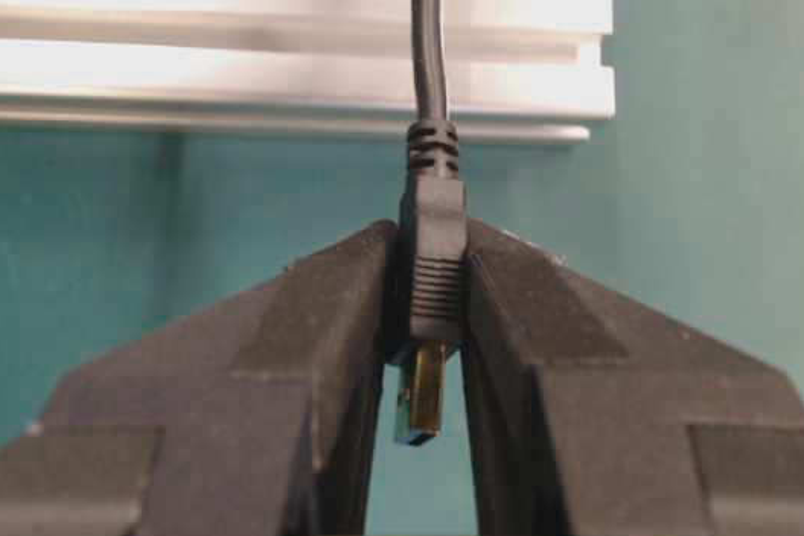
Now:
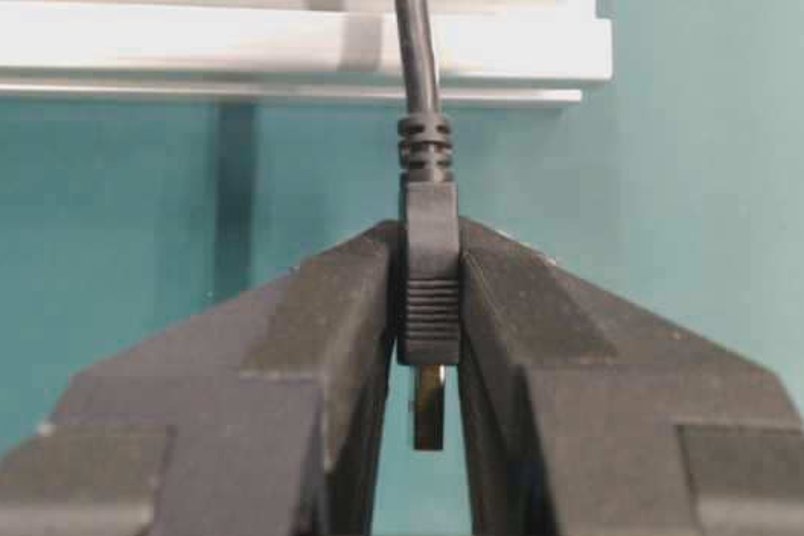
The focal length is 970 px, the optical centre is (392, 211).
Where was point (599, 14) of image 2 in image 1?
[603, 63]
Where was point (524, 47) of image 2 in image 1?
[540, 89]
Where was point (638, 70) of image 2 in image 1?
[636, 116]
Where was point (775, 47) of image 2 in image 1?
[753, 100]
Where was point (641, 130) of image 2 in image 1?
[639, 166]
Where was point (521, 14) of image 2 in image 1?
[537, 63]
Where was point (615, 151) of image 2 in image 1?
[616, 183]
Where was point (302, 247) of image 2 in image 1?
hidden
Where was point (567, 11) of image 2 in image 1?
[575, 62]
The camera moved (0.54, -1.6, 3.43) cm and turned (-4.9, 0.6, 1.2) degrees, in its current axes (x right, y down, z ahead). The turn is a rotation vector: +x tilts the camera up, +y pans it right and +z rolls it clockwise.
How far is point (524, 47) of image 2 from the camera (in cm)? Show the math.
In image 1: (540, 89)
Lens distortion: small
With the camera's turn undone = (540, 89) rotated by (4.9, -0.6, -1.2) degrees = (528, 1)
Disparity in y = 1 − 47 = -46 px
Pixels from centre = 1 − 211 = -210 px
Depth = (focal length × move down − pixels from centre × move ahead) / disparity = (970 × (-1.6) − (-210) × 3.43) / (-46) = (-1552 − (-720.3)) / (-46) = -831.7 / (-46) = 18.1 cm
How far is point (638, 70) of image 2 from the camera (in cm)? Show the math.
In image 1: (636, 116)
Lens distortion: small
With the camera's turn undone = (636, 116) rotated by (4.9, -0.6, -1.2) degrees = (625, 27)
Disparity in y = 27 − 70 = -43 px
Pixels from centre = 27 − 211 = -184 px
Depth = (focal length × move down − pixels from centre × move ahead) / disparity = (970 × (-1.6) − (-184) × 3.43) / (-43) = (-1552 − (-631.12)) / (-43) = -920.88 / (-43) = 21.4 cm
